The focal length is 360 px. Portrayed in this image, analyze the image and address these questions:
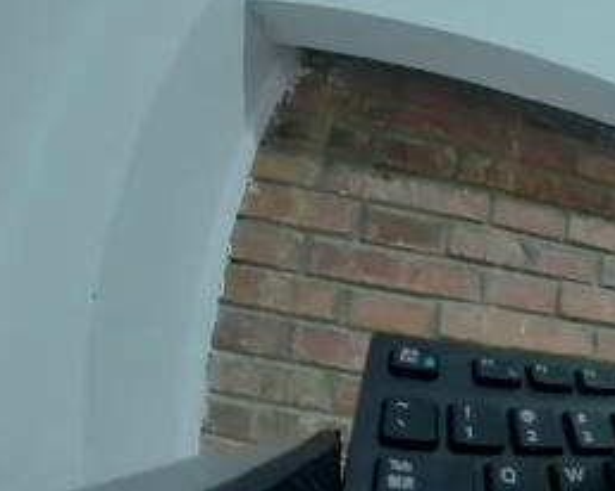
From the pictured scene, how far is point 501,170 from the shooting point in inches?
18.69

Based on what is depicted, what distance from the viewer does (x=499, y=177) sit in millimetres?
473

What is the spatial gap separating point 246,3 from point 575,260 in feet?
1.900

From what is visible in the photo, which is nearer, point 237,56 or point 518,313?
point 518,313

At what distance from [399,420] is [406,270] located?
400 mm

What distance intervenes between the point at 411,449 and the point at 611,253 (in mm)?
522

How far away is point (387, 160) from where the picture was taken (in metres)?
0.520

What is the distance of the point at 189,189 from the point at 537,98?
1.557ft

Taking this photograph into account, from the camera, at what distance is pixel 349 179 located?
0.528 metres

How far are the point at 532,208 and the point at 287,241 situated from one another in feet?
1.171

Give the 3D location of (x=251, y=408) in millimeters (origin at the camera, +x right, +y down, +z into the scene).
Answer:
(-86, 214, 499)

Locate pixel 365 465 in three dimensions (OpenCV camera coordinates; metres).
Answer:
(0.011, 0.060, 0.092)

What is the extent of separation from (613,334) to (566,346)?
0.279 ft

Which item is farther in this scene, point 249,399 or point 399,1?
point 249,399

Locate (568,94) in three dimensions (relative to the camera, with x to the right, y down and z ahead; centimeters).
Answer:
(32.9, -22.1, 38.2)

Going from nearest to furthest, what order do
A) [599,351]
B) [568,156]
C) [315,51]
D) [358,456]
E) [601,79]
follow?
[358,456]
[601,79]
[599,351]
[568,156]
[315,51]

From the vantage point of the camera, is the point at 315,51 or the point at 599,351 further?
the point at 315,51

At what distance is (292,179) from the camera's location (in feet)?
1.800

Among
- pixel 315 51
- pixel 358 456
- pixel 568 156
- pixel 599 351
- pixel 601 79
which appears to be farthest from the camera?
pixel 315 51

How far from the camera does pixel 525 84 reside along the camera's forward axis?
40.7 cm

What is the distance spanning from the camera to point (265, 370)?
504 mm

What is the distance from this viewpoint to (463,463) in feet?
0.275

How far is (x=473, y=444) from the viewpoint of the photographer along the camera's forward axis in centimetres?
8.6
